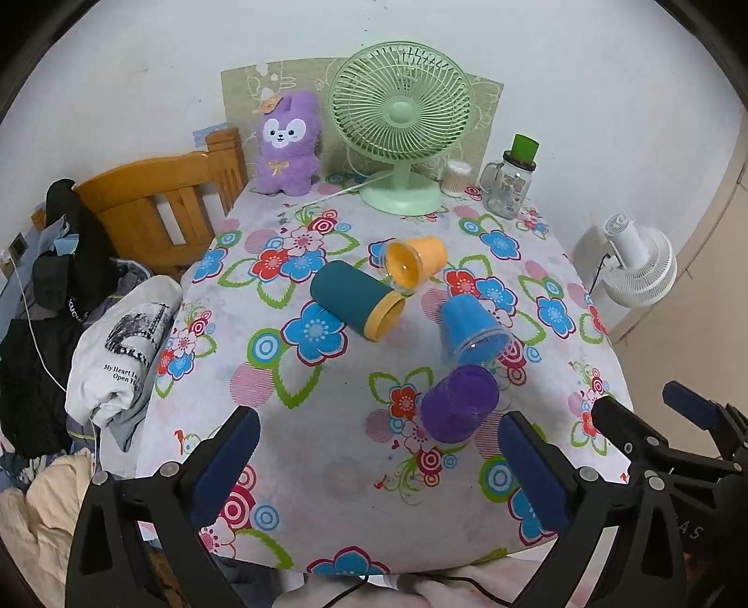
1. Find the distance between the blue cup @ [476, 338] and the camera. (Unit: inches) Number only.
11.4
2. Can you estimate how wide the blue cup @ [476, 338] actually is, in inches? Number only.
2.5
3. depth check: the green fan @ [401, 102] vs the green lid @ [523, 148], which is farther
green lid
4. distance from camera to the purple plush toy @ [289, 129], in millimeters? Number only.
445
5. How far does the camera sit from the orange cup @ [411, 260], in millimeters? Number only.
387
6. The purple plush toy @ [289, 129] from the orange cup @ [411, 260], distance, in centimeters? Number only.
36.7
